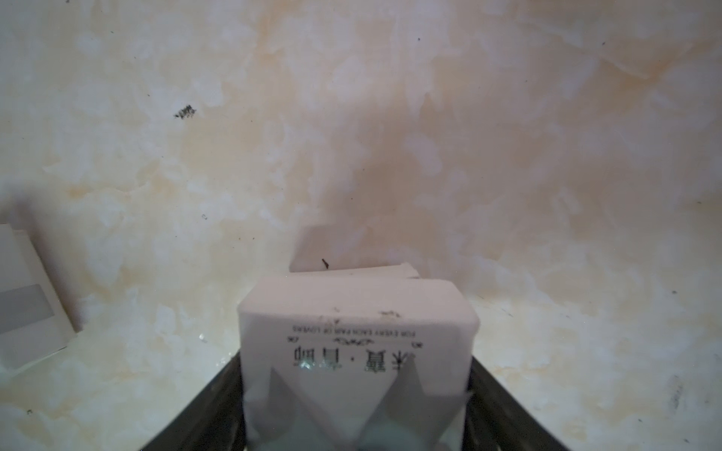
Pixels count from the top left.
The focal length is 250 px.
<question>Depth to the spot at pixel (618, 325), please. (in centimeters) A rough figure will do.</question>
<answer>about 14cm</answer>
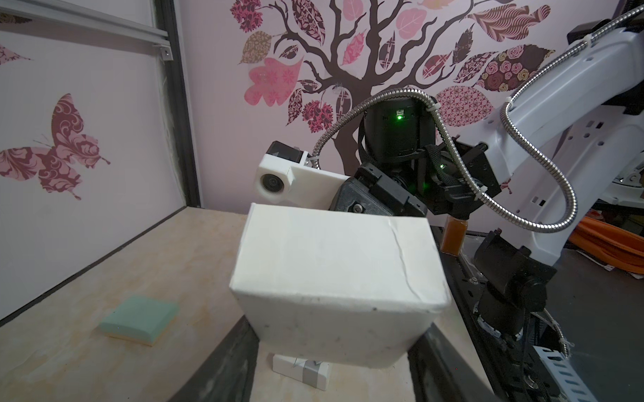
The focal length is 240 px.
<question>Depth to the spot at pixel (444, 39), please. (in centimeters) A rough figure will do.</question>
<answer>about 52cm</answer>
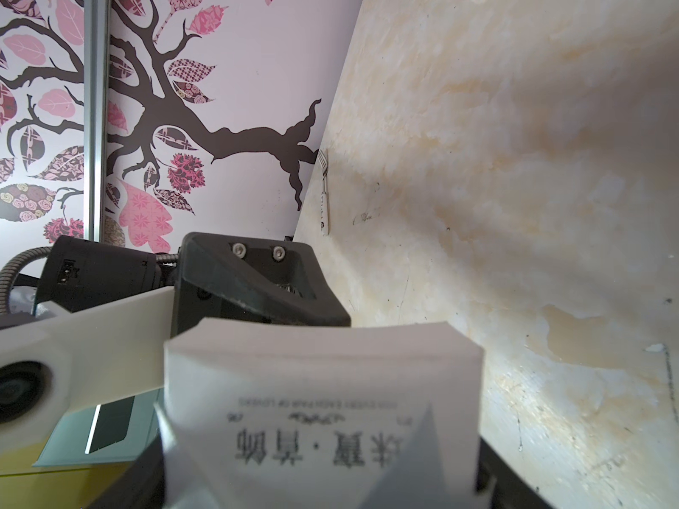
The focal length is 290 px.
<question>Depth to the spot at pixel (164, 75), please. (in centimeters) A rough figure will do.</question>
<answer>about 53cm</answer>
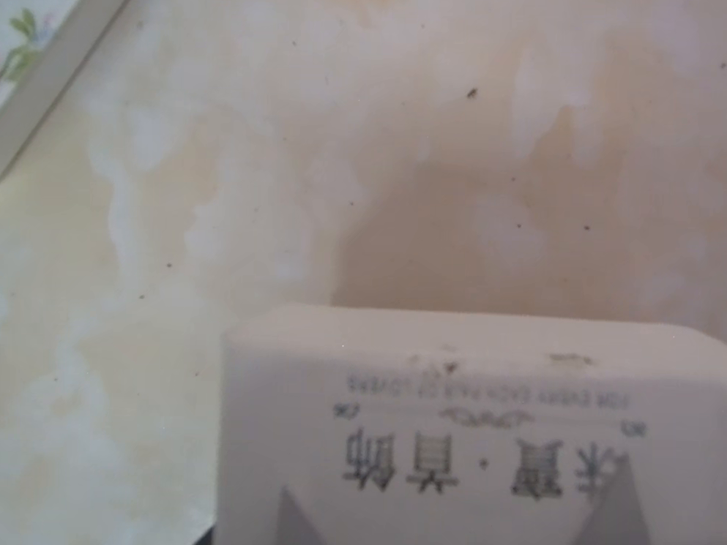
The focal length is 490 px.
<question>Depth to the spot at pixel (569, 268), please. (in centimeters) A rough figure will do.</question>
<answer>about 9cm</answer>
